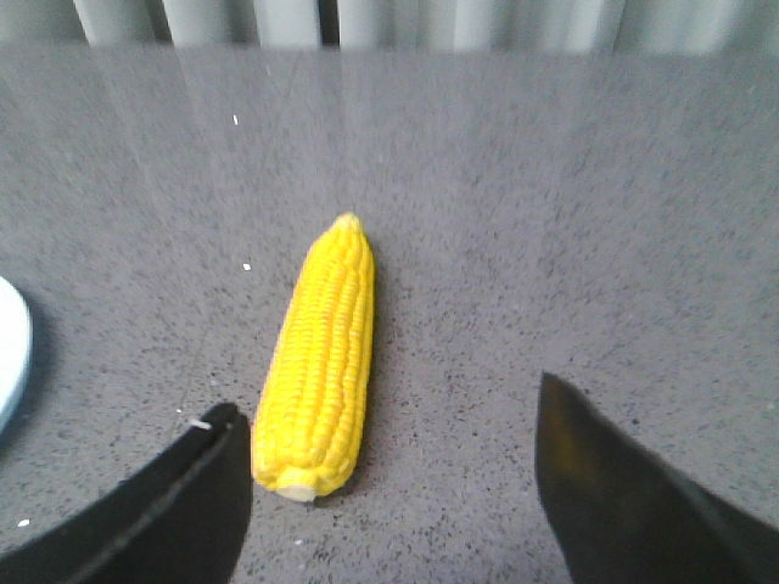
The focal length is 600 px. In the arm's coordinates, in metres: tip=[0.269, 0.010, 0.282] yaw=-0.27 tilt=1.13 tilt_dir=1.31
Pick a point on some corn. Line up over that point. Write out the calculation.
Corn: at (307, 434)
Where the gripper would land: below the image
Gap right in the image ≈ -0.043 m
Gap up in the image ≈ 0.073 m
Image right, in the arm's axes = (cos(yaw), sin(yaw)) = (cos(-0.27), sin(-0.27)) = (0.964, -0.267)
Image up, in the arm's axes = (-sin(yaw), cos(yaw)) = (0.267, 0.964)
Move = gap right * image right + gap up * image up = -0.043 * (0.964, -0.267) + 0.073 * (0.267, 0.964) = (-0.022, 0.082) m
Target = tip + move = (0.269, 0.010) + (-0.022, 0.082) = (0.247, 0.092) m
Distance to move = sqrt((-0.022)^2 + 0.082^2) = 0.085 m
Lined up already (within 0.02 m)? 0.085 >= 0.02, so no
